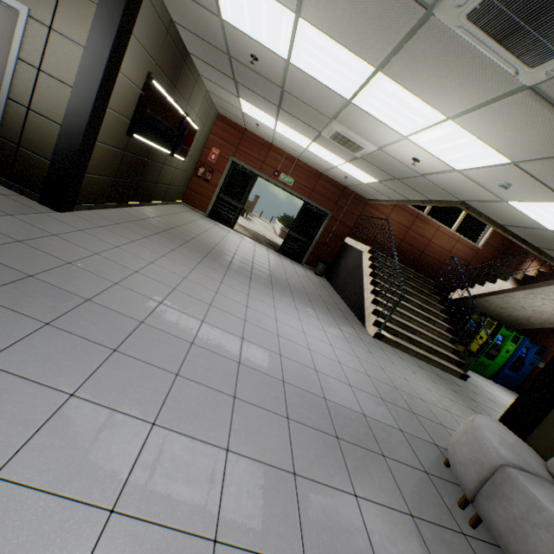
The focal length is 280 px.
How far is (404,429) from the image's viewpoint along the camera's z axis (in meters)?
3.16

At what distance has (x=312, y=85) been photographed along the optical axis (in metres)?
4.07

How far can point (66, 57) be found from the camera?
3.49 meters

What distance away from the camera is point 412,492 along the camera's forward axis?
7.51ft

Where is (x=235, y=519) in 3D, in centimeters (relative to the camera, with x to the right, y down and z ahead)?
(-22, 128, 146)

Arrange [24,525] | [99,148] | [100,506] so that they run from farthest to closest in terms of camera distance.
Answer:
1. [99,148]
2. [100,506]
3. [24,525]

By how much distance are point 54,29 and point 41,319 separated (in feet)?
12.3

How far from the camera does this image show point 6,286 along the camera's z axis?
2.17 m

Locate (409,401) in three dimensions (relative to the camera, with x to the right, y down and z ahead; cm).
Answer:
(190, 178, 397)

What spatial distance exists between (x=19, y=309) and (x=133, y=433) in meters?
1.31

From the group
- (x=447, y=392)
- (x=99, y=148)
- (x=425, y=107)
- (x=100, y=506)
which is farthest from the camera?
(x=447, y=392)

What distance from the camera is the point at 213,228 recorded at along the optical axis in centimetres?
862

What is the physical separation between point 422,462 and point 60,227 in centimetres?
497

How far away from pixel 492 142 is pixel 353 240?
6.61 m

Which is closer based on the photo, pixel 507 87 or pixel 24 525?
pixel 24 525

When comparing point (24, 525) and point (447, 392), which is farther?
point (447, 392)

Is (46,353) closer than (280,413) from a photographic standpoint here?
Yes

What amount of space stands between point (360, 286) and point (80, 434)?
7.38 meters

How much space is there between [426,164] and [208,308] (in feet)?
14.0

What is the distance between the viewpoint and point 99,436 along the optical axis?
150 centimetres

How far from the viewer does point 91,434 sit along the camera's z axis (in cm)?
149

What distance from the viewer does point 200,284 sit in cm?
410

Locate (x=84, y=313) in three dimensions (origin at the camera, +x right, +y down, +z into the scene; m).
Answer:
(-1.61, 0.31, 2.32)
